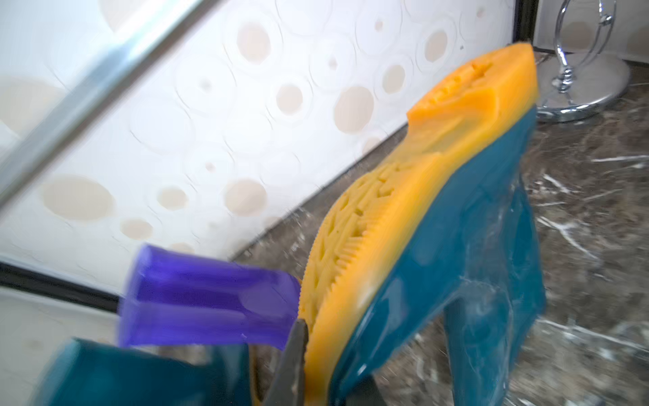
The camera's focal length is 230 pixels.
pixel <201, 247> camera distance (cm):
62.0
camera-to-pixel <589, 35> distance (cm):
46.2
pixel <228, 298> depth estimate (cm):
33.1
pixel <264, 360> distance from viewpoint (cm):
41.6
pixel <57, 40> range from camera (cm):
32.0
depth reading for pixel <536, 198> (cm):
34.0
